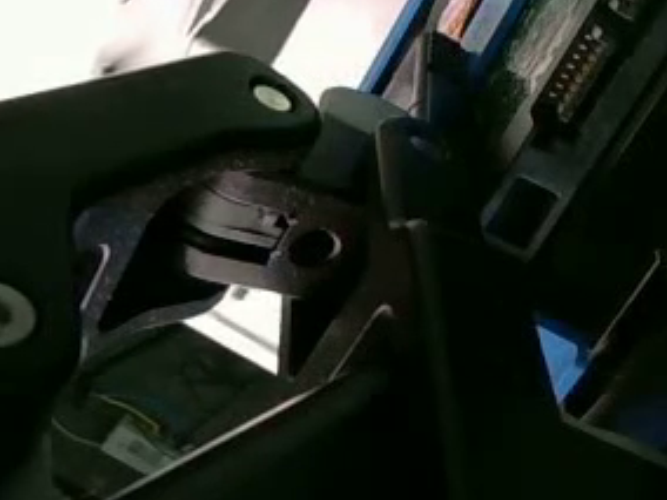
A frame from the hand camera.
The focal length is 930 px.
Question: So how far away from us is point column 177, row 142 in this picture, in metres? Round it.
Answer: About 0.10 metres from the camera.

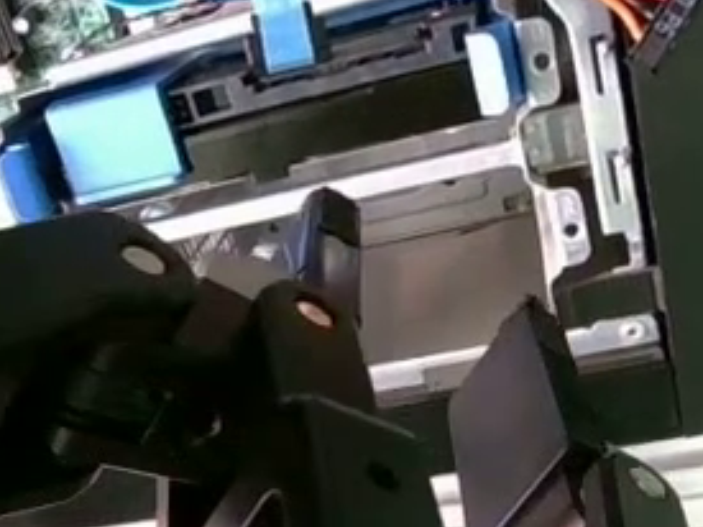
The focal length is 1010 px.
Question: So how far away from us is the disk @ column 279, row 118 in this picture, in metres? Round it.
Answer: About 0.22 metres from the camera.

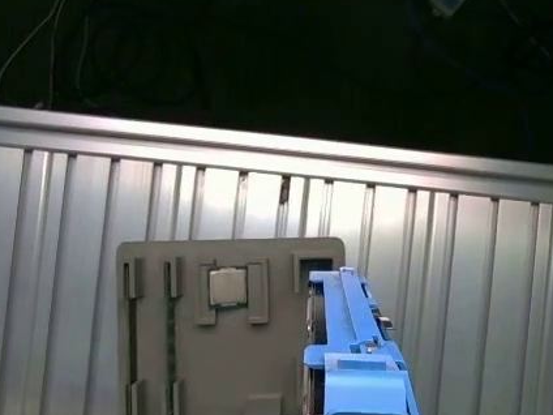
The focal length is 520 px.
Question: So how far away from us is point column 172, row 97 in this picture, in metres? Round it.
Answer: About 1.37 metres from the camera.

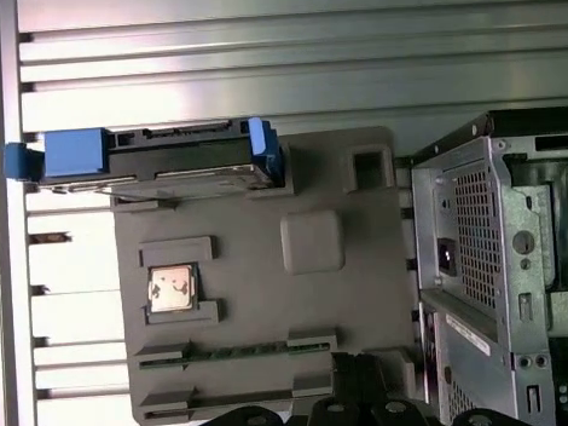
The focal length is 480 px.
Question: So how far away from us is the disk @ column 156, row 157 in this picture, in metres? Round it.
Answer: About 0.22 metres from the camera.

